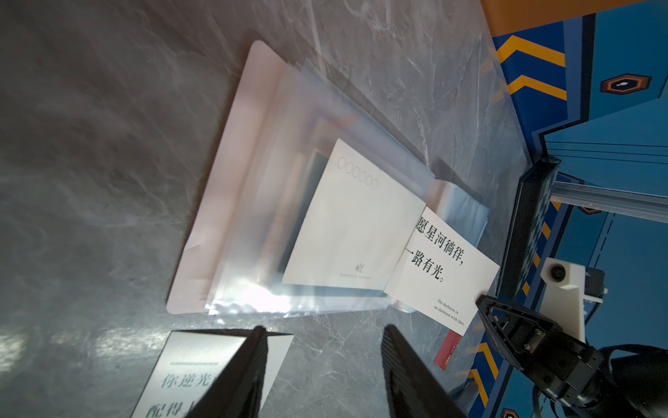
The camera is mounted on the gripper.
> Is this statement false or true: the cream card located at column 196, row 354 is not to the left of the white card located at column 444, row 273?
false
> Judged from the camera's view, is the sentence 'the cream card located at column 196, row 354 is not on the gripper's right' true or false?
true
> Which gripper side, right or left, should face away from the white card located at column 444, row 273 for a sideways push, as the camera sees it?
left
